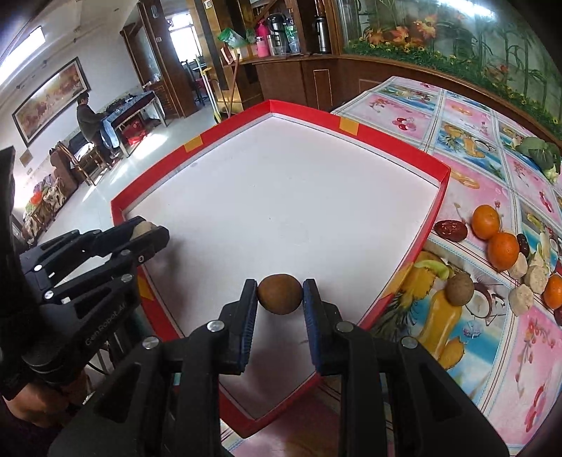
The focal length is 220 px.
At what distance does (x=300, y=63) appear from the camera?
3.462 ft

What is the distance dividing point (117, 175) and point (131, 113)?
105.5 cm

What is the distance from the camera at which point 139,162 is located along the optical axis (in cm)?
232.6

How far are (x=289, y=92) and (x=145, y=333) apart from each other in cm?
158.6

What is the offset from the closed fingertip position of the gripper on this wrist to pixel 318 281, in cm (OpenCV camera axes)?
(2.6, -0.3, 1.3)

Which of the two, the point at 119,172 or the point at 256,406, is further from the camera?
the point at 119,172

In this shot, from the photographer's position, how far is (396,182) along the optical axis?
0.609 feet

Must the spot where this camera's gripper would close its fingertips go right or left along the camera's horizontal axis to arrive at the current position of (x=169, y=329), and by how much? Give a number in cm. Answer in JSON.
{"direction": "left", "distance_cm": 7.4}

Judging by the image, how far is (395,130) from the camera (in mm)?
258

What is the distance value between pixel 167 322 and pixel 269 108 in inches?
11.82

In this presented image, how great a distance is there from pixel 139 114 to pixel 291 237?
14.231 ft

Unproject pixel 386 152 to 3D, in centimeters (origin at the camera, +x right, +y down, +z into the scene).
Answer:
(11.8, -8.6, 20.5)

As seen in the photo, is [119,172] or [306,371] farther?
[119,172]

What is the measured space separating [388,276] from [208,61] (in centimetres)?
236.2

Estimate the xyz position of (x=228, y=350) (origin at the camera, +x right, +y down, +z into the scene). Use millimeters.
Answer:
(-17, 41, 66)

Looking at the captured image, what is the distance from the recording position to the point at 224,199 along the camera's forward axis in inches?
7.86

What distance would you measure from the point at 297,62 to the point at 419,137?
123.4 centimetres

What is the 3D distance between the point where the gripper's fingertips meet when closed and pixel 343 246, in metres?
0.059

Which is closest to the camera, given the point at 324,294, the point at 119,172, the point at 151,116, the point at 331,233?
the point at 324,294

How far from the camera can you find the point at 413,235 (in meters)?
0.150

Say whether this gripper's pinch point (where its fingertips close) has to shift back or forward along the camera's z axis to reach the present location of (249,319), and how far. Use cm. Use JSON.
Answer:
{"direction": "back", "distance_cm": 4.4}

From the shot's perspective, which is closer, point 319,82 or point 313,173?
point 313,173

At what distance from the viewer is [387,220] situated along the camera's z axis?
0.162m

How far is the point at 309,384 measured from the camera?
0.292 ft

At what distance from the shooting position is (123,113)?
7.381 feet

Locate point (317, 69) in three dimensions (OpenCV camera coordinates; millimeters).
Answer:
(246, -1036, 1084)

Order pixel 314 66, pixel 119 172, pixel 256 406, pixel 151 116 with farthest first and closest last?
pixel 151 116
pixel 119 172
pixel 314 66
pixel 256 406
